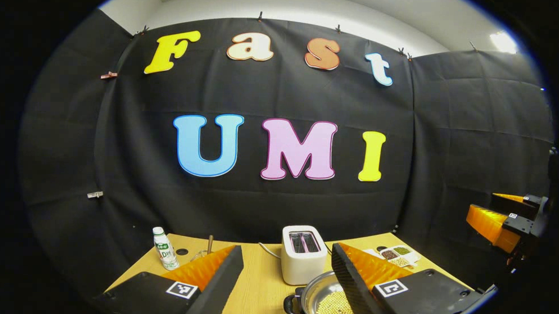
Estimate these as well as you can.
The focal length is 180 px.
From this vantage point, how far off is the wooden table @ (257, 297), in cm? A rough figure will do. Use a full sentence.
The camera is separated from the wooden table @ (257, 297) by 39 cm.
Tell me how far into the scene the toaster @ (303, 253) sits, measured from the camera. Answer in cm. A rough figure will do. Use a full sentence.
Along the camera's viewing axis, the toaster @ (303, 253) is 45 cm out.
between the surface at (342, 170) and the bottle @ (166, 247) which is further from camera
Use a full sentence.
Comparing the surface at (342, 170) with the bottle @ (166, 247), the object at greater depth is the surface at (342, 170).
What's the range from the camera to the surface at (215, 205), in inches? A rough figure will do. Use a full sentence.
The surface at (215, 205) has a depth from the camera of 32 in.
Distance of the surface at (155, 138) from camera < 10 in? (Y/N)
N
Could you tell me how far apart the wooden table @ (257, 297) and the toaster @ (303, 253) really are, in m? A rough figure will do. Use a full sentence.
Measured in 3D, the distance from the wooden table @ (257, 297) to the toaster @ (303, 253) is 0.23 m.
